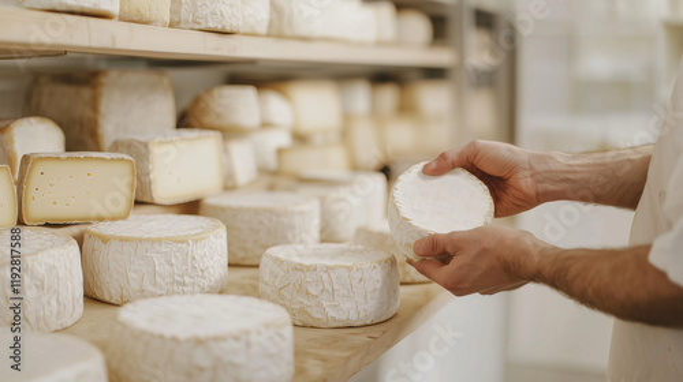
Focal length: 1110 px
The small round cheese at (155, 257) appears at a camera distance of 114.0 centimetres.
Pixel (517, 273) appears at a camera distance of 106.9 centimetres.
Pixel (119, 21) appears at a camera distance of 116.2 centimetres.
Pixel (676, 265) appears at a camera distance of 93.1 centimetres.
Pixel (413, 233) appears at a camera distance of 113.3 centimetres.
